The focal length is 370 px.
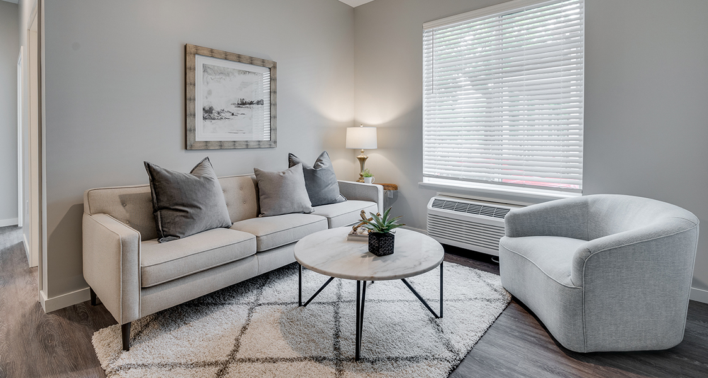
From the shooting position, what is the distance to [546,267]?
80.0 inches

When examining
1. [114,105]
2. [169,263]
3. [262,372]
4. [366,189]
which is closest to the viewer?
[262,372]

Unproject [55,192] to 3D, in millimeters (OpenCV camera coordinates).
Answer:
(-1860, 22, 2303)

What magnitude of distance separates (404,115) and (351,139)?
64cm

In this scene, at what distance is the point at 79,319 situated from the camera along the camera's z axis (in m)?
2.23

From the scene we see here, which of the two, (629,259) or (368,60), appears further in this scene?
(368,60)

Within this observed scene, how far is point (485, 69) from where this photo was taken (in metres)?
3.44

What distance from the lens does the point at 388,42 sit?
163 inches

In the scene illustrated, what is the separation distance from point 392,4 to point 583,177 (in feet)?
8.71

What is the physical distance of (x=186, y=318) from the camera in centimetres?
222

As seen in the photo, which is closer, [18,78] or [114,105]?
[114,105]

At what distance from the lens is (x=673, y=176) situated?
2533mm

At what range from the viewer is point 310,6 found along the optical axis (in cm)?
392

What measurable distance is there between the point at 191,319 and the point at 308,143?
89.0 inches

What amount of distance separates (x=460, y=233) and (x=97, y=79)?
3.07 meters

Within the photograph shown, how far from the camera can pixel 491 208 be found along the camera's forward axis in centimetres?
330

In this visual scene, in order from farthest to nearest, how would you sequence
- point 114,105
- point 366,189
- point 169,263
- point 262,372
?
point 366,189, point 114,105, point 169,263, point 262,372

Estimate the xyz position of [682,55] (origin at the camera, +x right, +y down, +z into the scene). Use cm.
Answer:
(218, -89, 245)

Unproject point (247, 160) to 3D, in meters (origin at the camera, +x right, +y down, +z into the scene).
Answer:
(-0.99, -0.27, 3.45)

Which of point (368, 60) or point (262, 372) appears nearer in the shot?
point (262, 372)

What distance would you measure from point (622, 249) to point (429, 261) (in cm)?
90

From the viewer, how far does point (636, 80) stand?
2639 millimetres

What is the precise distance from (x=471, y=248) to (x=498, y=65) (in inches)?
66.3
